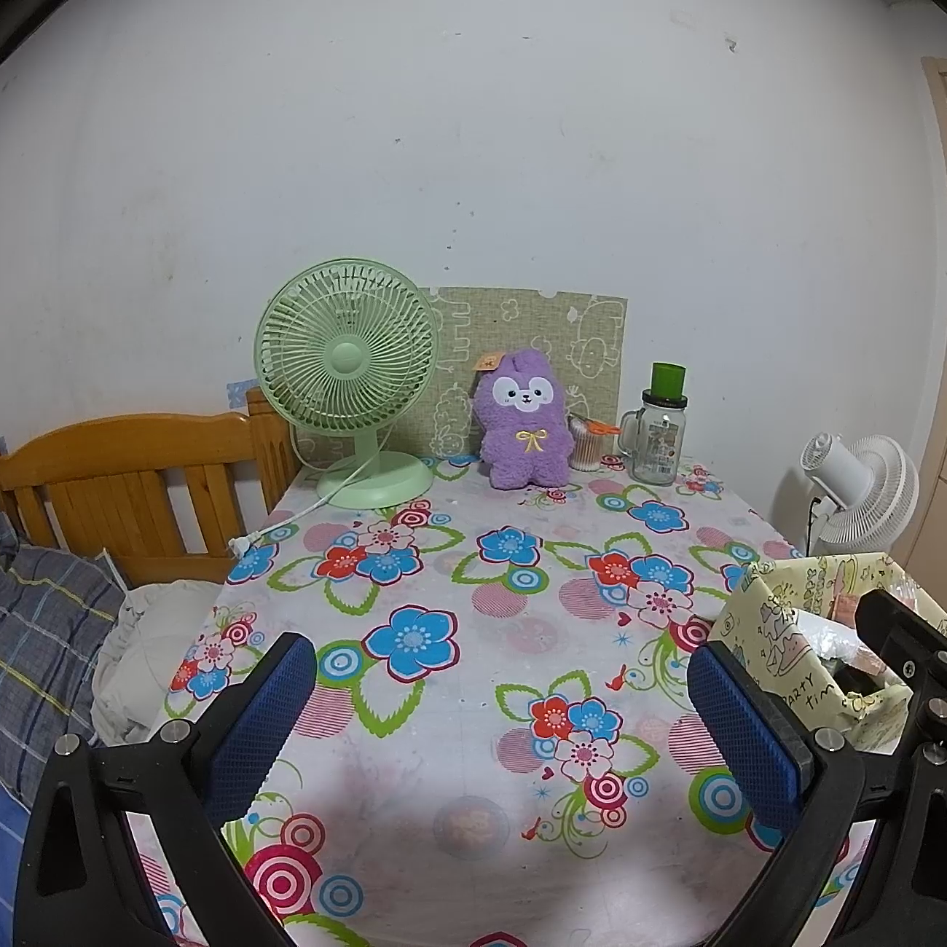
**Question:** Viewing this image upside down (turned, not mirrored), which side of the purple plush rabbit is the white fan seen at x=868, y=478 on, left or right? Return JSON.
**Answer:** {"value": "left"}

**Question:** Which one, the green desk fan seen at x=347, y=343 or the purple plush rabbit, is not the rightmost of the two? Return JSON.
**Answer:** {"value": "the green desk fan"}

**Question:** If this photo were flipped left to right, would the white fan seen at x=868, y=478 appear to the left or right of the green lid? Return JSON.
**Answer:** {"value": "left"}

**Question:** An arrow drawn on the photo from the green desk fan seen at x=347, y=343 to the green lid points which way horizontally, right or left? Return JSON.
**Answer:** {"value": "right"}

